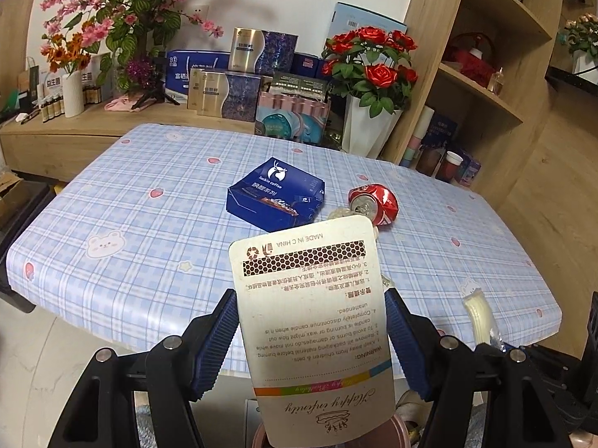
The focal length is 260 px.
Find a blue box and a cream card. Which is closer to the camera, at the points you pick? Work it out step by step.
Blue box: at (276, 191), depth ≈ 44.8 cm
Cream card: at (315, 331), depth ≈ 10.4 cm
Comparison: 10.4 < 44.8
Answer: cream card
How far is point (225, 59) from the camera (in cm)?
75.4
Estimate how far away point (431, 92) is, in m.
0.884
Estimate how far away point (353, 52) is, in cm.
54.3
